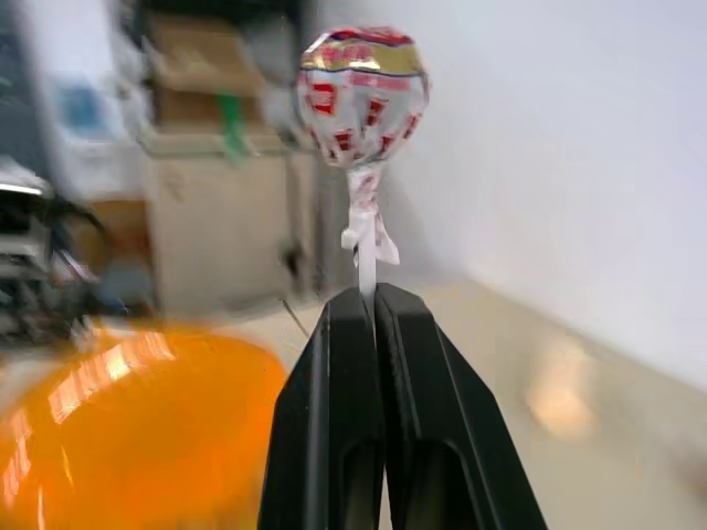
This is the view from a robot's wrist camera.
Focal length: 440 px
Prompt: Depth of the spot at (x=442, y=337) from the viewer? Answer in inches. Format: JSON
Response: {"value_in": 2.8}

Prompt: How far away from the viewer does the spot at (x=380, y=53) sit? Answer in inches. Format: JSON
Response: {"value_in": 4.0}

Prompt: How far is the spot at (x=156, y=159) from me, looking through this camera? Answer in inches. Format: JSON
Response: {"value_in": 35.9}

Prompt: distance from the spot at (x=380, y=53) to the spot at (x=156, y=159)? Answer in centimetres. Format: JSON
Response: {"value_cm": 92.4}

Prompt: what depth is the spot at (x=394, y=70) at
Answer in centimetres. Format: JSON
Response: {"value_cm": 10.2}

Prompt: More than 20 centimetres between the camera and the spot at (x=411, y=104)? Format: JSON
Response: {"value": false}

